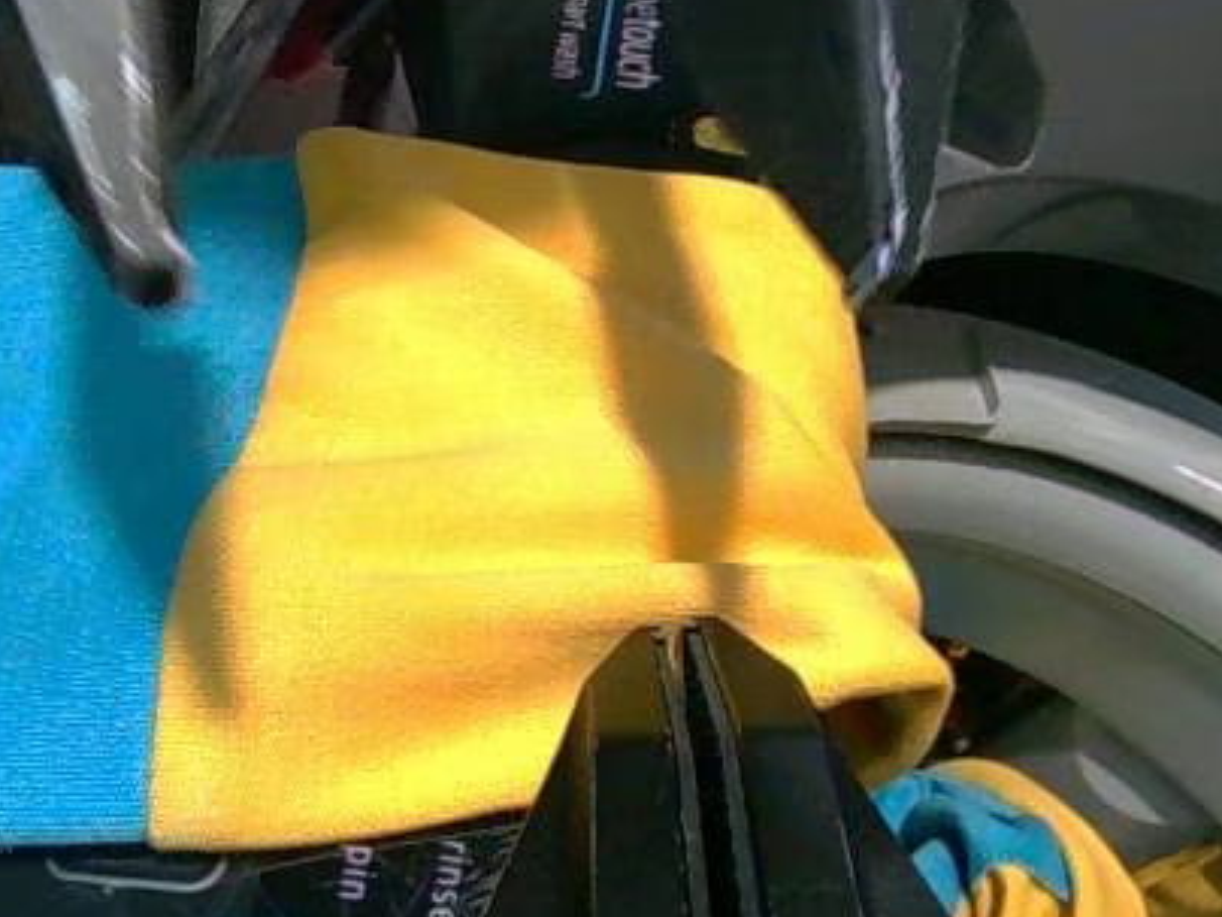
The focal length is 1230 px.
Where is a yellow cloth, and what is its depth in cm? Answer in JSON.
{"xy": [561, 422], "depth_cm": 13.4}
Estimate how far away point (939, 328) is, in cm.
32.5
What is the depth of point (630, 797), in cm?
8.1
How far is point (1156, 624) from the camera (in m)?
0.36
